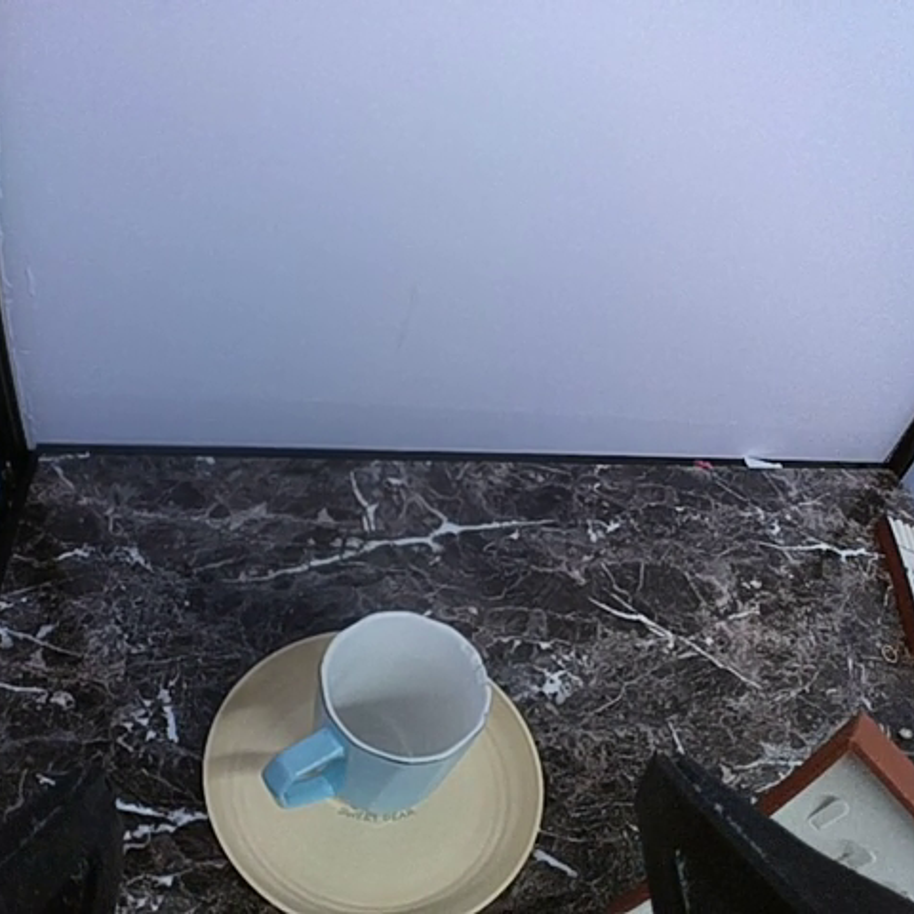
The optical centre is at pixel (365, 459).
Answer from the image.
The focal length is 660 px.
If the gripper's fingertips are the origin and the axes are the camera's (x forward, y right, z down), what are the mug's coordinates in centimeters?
(25.3, 2.0, 7.5)

